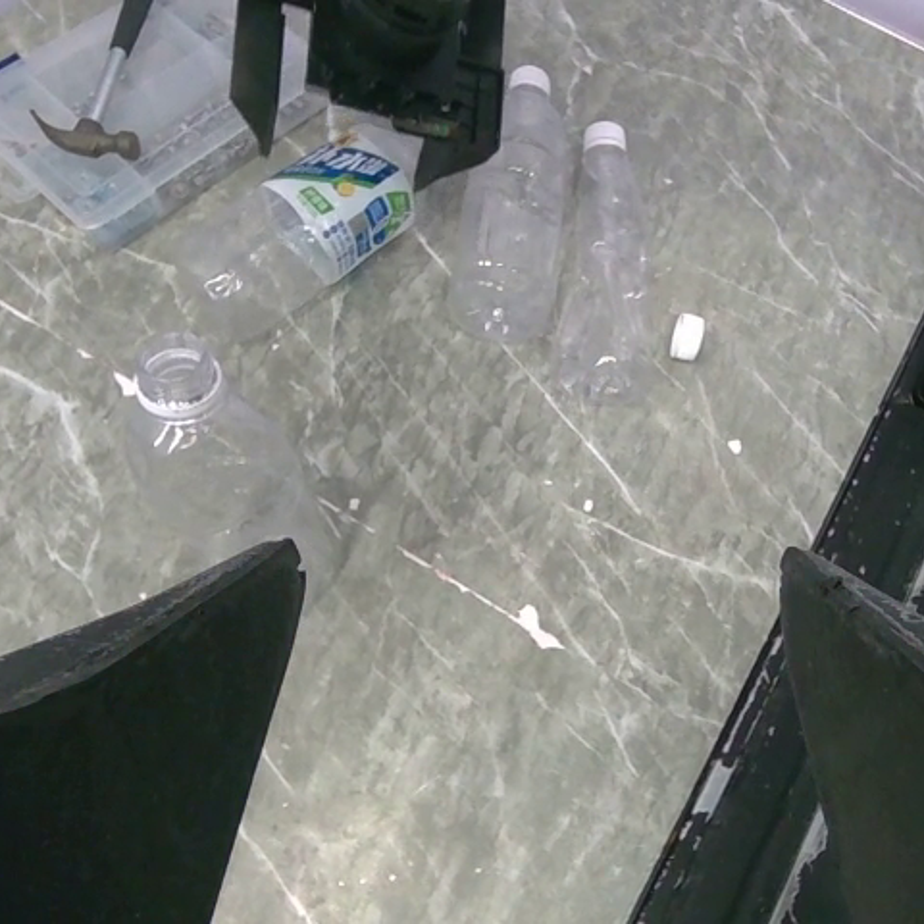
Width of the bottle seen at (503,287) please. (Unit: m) 0.064m
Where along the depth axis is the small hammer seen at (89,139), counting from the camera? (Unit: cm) 51.3cm
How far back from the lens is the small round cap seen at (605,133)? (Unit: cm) 58.3cm
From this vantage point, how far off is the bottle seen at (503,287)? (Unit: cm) 51.0cm
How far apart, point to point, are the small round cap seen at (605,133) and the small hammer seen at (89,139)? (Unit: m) 0.333m
